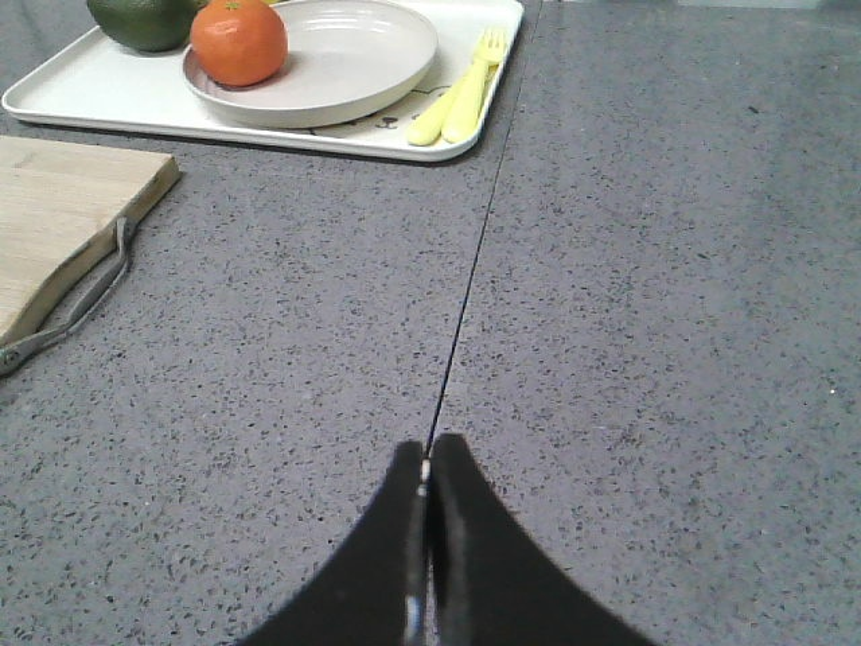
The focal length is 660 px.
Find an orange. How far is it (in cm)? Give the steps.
Pixel: (237, 34)
Endpoints: (191, 43), (287, 43)
Size in pixels = 287 - 191 = 96 px
Real size ≈ 7.0 cm
Distance = focal length × real size / size in pixels = 660 × 7.0 / 96 = 48.1 cm
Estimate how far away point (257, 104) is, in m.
0.512
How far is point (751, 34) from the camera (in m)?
0.566
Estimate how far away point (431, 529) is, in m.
0.089
